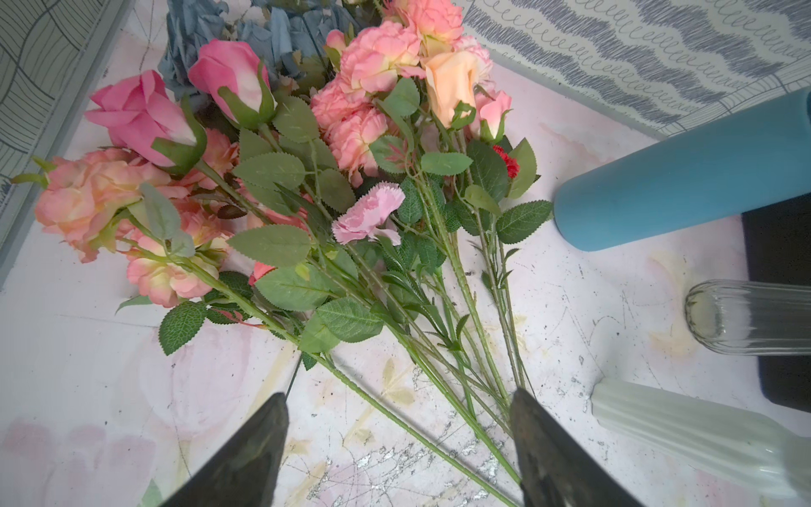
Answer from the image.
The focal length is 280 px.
Wrist camera up/down from the gripper's centerline toward the pale pink bloom at (139, 115): up
fingertip centering move for the matte teal cylindrical vase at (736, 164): 10.7 inches to the right, 1.6 inches up
jaw tips to the matte teal cylindrical vase forward along the approach axis: 6.7 inches
